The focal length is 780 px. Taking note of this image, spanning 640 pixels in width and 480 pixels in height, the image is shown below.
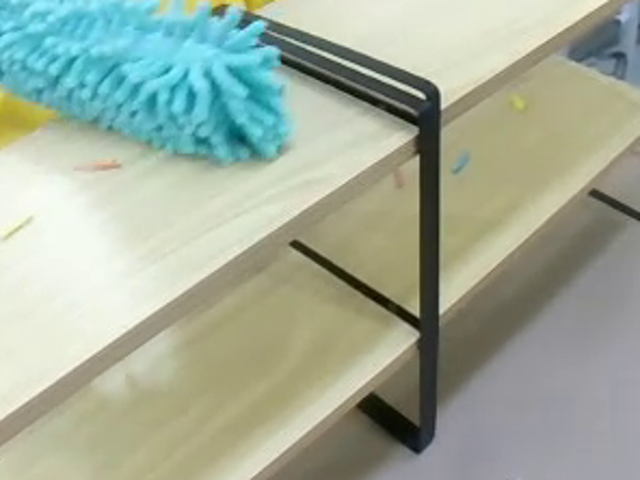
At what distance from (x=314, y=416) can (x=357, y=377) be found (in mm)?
44

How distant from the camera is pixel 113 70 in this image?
452mm

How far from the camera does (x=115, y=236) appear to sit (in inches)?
16.14

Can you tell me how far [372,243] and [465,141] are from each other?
0.536ft

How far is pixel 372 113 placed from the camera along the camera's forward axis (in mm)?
467

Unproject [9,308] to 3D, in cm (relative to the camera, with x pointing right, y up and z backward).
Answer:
(-15.8, -3.3, -37.8)

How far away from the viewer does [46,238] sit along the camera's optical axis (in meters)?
0.413

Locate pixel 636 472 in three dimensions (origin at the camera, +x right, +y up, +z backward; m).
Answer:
(0.285, -0.201, -0.639)

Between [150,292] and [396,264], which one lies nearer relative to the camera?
[150,292]

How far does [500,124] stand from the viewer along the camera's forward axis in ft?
2.480

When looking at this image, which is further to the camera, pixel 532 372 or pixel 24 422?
pixel 532 372

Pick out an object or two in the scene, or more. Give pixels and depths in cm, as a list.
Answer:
- shelves (91,273): 39.1 cm

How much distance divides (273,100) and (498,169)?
32.5 centimetres

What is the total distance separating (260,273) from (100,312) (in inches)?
10.72

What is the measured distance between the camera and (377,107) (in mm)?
470

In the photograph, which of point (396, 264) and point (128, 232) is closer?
point (128, 232)

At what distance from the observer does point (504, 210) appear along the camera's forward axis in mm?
662

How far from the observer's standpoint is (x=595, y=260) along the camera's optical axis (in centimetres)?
83.2
